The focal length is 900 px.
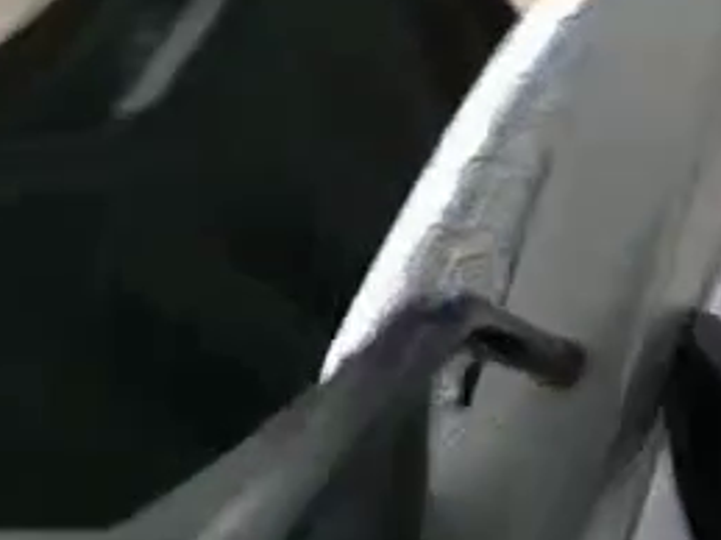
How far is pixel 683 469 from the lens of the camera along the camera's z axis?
3.73 inches

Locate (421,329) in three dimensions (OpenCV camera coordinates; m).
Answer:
(0.007, 0.006, 0.093)

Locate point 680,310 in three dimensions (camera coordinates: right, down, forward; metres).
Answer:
(0.037, 0.005, 0.101)

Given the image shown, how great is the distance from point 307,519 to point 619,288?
51 millimetres

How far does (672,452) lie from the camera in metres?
0.098

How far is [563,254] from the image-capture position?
10.1 centimetres

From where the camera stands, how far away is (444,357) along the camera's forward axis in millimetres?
91

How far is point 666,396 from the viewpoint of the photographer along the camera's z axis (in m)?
0.098

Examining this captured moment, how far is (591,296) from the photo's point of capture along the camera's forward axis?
0.099 m

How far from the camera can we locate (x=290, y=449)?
0.235ft

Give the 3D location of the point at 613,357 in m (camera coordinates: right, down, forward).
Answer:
(0.028, 0.010, 0.097)

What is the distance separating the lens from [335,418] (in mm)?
76

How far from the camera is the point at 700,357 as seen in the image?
89 mm

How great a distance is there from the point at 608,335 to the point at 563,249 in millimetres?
11
